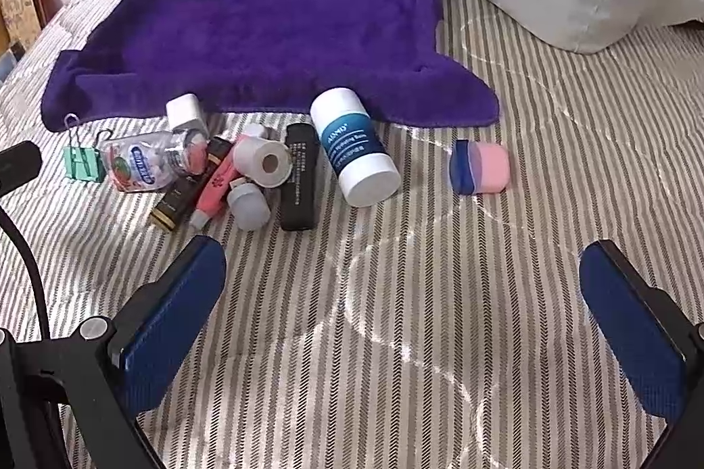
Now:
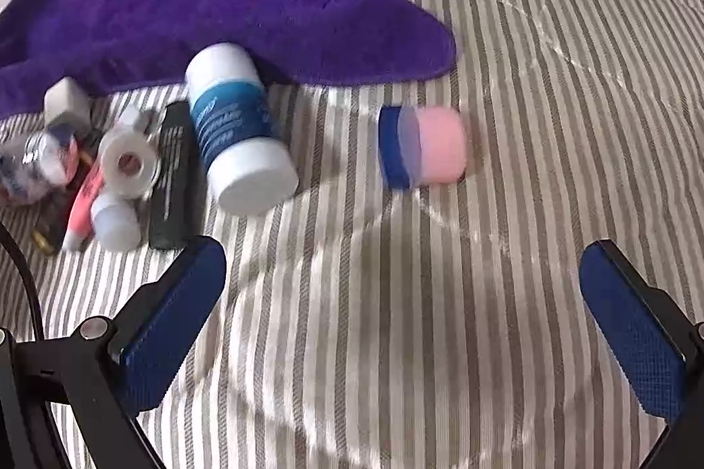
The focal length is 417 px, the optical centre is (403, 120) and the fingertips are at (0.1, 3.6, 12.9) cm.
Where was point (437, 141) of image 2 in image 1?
[491, 164]
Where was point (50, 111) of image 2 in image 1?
[174, 118]
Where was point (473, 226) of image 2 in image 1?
[512, 221]
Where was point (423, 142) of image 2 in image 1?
[483, 163]
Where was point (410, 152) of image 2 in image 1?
[474, 169]
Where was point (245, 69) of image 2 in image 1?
[361, 107]
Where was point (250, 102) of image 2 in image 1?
[370, 129]
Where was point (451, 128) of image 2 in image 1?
[500, 156]
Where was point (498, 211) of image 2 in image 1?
[526, 212]
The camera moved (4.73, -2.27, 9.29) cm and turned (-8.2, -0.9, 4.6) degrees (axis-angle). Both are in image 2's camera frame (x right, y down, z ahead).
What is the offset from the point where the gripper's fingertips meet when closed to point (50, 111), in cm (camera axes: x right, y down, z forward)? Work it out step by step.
Same point in image 1: (174, 118)
Lens distortion: too large to triangulate
Depth ≈ 18.1 cm
Right of the camera ≈ -21.0 cm
Down from the camera ≈ -0.5 cm
Offset = (right, down, depth) − fingertips = (-21.0, -0.5, 18.1) − (0.1, 3.6, 12.9) = (-21.1, -4.1, 5.2) cm
Would the fingertips close on that exact spot? no
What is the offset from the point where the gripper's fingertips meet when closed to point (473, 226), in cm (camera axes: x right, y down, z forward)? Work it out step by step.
Same point in image 1: (512, 221)
Lens distortion: small
Corrected for the turn = (512, 221) rotated by (8.2, 0.9, -4.6) degrees = (522, 151)
Disparity in y = 151 − 226 = -75 px
Pixels from centre = 151 − 120 = 31 px
Depth = (focal length × move down − pixels from centre × move ahead) / disparity = (417 × (-2.27) − 31 × 9.29) / (-75) = (-946.59 − 287.99) / (-75) = -1234.58 / (-75) = 16.5 cm
Right of the camera ≈ 2.9 cm
Down from the camera ≈ 4.3 cm
Offset = (right, down, depth) − fingertips = (2.9, 4.3, 16.5) − (0.1, 3.6, 12.9) = (2.8, 0.7, 3.6) cm
Would the fingertips close on that exact spot? no
